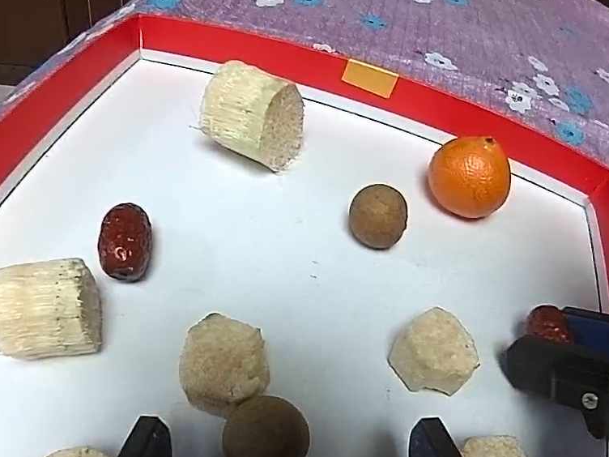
If you extend the line from the brown round fruit @ column 378, row 211 through the red date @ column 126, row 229 beyond the red date, does it keep heading right or left horizontally?
left
If the brown kiwi-like fruit @ column 266, row 430 is to end up where the red date is now, must it go right or left in the camera view?
left
To drag the brown round fruit @ column 378, row 211 away from the brown kiwi-like fruit @ column 266, row 430, should I pull it rightward in the picture?
yes
